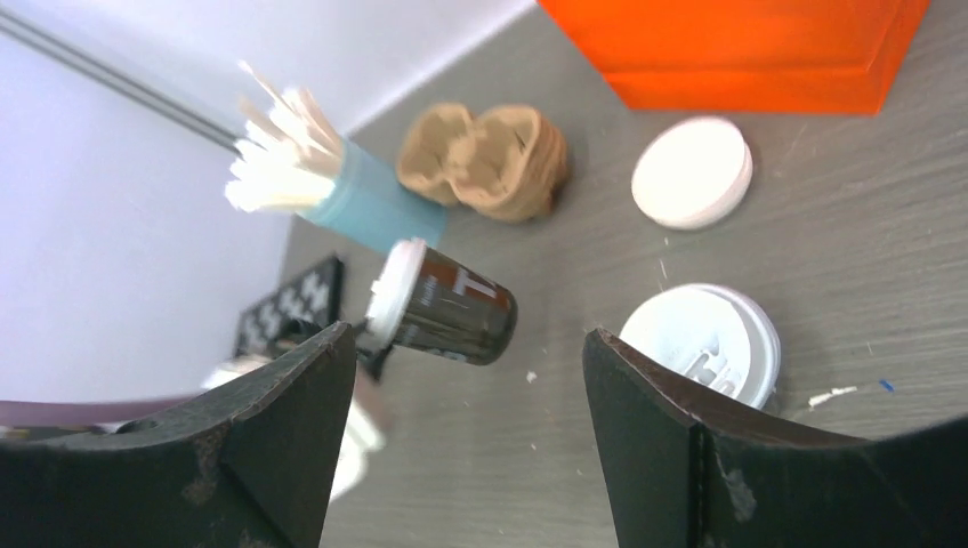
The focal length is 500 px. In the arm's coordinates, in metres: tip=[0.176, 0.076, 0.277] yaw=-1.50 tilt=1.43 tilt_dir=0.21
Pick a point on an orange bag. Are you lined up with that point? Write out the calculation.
Orange bag: pixel (774, 56)
Where the gripper would land if lowered straight down: (746, 451)
Gap right in the image ≈ 0.098 m
Gap up in the image ≈ 0.238 m
Image right, in the arm's axes = (cos(yaw), sin(yaw)) = (cos(-1.50), sin(-1.50)) = (0.071, -0.997)
Image up, in the arm's axes = (-sin(yaw), cos(yaw)) = (0.997, 0.071)
Move = gap right * image right + gap up * image up = 0.098 * (0.071, -0.997) + 0.238 * (0.997, 0.071) = (0.244, -0.081) m
Target = tip + move = (0.176, 0.076) + (0.244, -0.081) = (0.420, -0.005) m
Length of the move = sqrt(0.244^2 + (-0.081)^2) = 0.257 m
Lined up (within 0.02 m)? 0.257 >= 0.02, so no
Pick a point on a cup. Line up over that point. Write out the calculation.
Cup: pixel (442, 313)
Where the gripper would land if lowered straight down: (746, 451)
Gap right in the image ≈ -0.140 m
Gap up in the image ≈ 0.093 m
Image right, in the arm's axes = (cos(yaw), sin(yaw)) = (cos(-1.50), sin(-1.50)) = (0.071, -0.997)
Image up, in the arm's axes = (-sin(yaw), cos(yaw)) = (0.997, 0.071)
Move = gap right * image right + gap up * image up = -0.140 * (0.071, -0.997) + 0.093 * (0.997, 0.071) = (0.083, 0.146) m
Target = tip + move = (0.176, 0.076) + (0.083, 0.146) = (0.259, 0.222) m
Length of the move = sqrt(0.083^2 + 0.146^2) = 0.168 m
Already lined up (within 0.02 m)? 0.168 >= 0.02, so no
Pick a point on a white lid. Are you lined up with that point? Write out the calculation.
White lid: pixel (694, 168)
Where the gripper would land if lowered straight down: (746, 451)
Gap right in the image ≈ 0.022 m (measured in the arm's xy plane; from this camera angle, the point appears left of the landing spot)
Gap up in the image ≈ 0.208 m
Image right, in the arm's axes = (cos(yaw), sin(yaw)) = (cos(-1.50), sin(-1.50)) = (0.071, -0.997)
Image up, in the arm's axes = (-sin(yaw), cos(yaw)) = (0.997, 0.071)
Move = gap right * image right + gap up * image up = 0.022 * (0.071, -0.997) + 0.208 * (0.997, 0.071) = (0.209, -0.007) m
Target = tip + move = (0.176, 0.076) + (0.209, -0.007) = (0.385, 0.069) m
Length of the move = sqrt(0.209^2 + (-0.007)^2) = 0.209 m
Lined up (within 0.02 m)? 0.209 >= 0.02, so no
